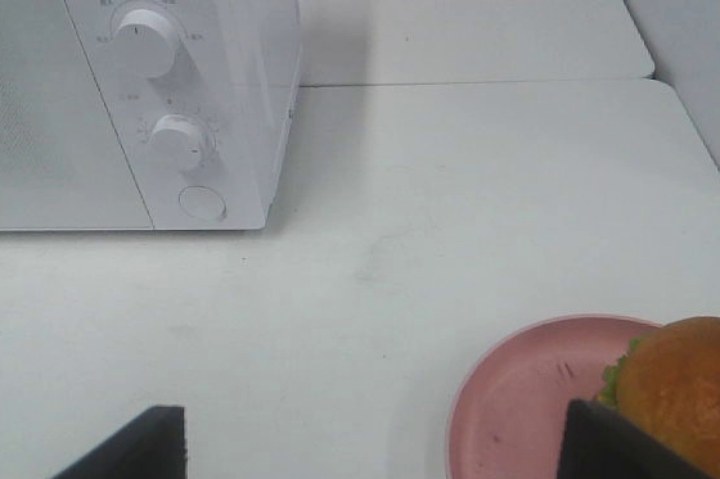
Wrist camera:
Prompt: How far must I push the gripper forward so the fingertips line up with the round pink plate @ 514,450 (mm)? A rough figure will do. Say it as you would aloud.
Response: Two hundred thirty-one millimetres

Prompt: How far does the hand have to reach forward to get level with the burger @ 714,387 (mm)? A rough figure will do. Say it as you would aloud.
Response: One hundred sixty-eight millimetres

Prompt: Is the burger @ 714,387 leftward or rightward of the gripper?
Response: Right

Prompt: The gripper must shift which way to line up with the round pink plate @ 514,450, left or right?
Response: Right

